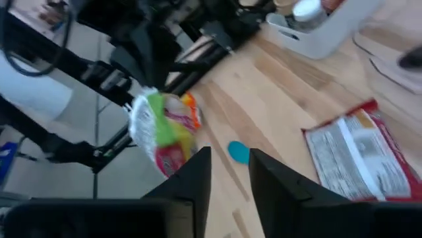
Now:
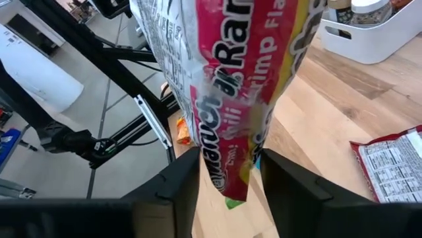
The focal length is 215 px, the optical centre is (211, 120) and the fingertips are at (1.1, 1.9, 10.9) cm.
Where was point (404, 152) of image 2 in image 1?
[334, 135]
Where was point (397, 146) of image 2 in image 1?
[330, 130]
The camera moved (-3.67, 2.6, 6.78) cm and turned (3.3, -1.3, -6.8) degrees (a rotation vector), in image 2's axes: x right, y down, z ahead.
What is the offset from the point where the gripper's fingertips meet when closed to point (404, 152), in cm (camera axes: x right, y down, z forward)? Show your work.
Match in image 1: (334, 135)
Lens distortion: small
With the camera's turn undone = (334, 135) rotated by (-3.3, 1.3, 6.8) degrees = (338, 163)
Shift in x = 338 - 404 = -66 px
Pixels from centre = 338 - 211 = 127 px
Depth = (focal length · move right - pixels from centre · move ahead) / shift = (215 · (-3.67) - 127 · 6.78) / (-66) = (-789.05 - 861.06) / (-66) = -1650.11 / (-66) = 25.0 cm
Right of the camera ≈ 22.7 cm
Down from the camera ≈ 3.7 cm
Offset = (right, down, depth) - fingertips = (22.7, 3.7, 25.0) - (1.1, 1.9, 10.9) = (21.6, 1.8, 14.1) cm
Between the fingers? no
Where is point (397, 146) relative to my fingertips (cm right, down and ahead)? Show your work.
Match in image 1: (330, 130)
Lens distortion: small
With the camera's turn undone = (330, 130) rotated by (-3.3, 1.3, 6.8) degrees = (334, 157)
Shift in x = 334 - 397 = -63 px
Pixels from centre = 334 - 211 = 123 px
Depth = (focal length · move right - pixels from centre · move ahead) / shift = (215 · (-3.67) - 123 · 6.78) / (-63) = (-789.05 - 833.94) / (-63) = -1622.99 / (-63) = 25.8 cm
Right of the camera ≈ 22.6 cm
Down from the camera ≈ 3.1 cm
Offset = (right, down, depth) - fingertips = (22.6, 3.1, 25.8) - (1.1, 1.9, 10.9) = (21.5, 1.2, 14.9) cm
Between the fingers? no
